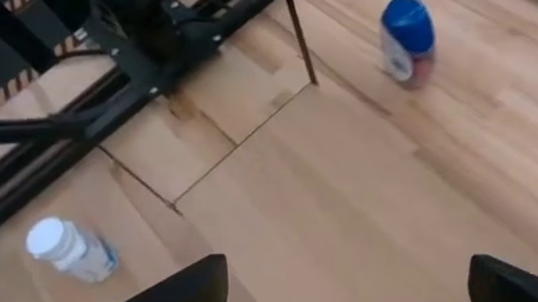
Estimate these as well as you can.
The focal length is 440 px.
(1) What's the horizontal direction, as seen in this image, that the small white bottle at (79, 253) should be moved to line up with the gripper? Format: JSON
Solution: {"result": "right"}
(2) The blue cap at (406, 20): move left or right to align with the gripper? Format: JSON
Solution: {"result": "left"}
(3) After a forward step of 30 cm, would the gripper's fingertips sit short of the blue cap at (406, 20)? Format: JSON
Solution: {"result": true}
(4) gripper goes 20 cm forward, fingertips past the small white bottle? Format: JSON
Solution: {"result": false}
(5) Up or down in the image: which way must the blue cap at (406, 20) move to reach the small white bottle? Format: JSON
Solution: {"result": "down"}
